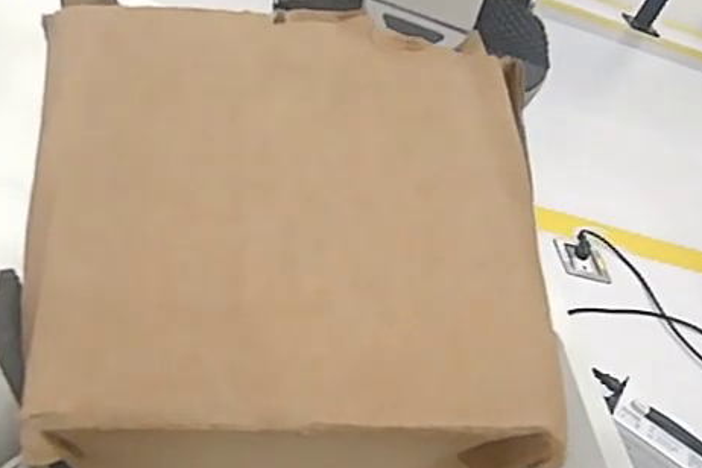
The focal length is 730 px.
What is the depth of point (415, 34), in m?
0.136
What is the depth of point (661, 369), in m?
1.512
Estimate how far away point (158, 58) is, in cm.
12.0
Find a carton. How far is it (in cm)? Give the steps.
Pixel: (278, 239)
Opposite edges: (23, 296), (546, 296)
Apparent size = 546 − 23 = 523 px
Physical size ≈ 7.4 cm
Depth = focal length × physical size ÷ apparent size = 730 × 7.4 ÷ 523 = 10.3 cm
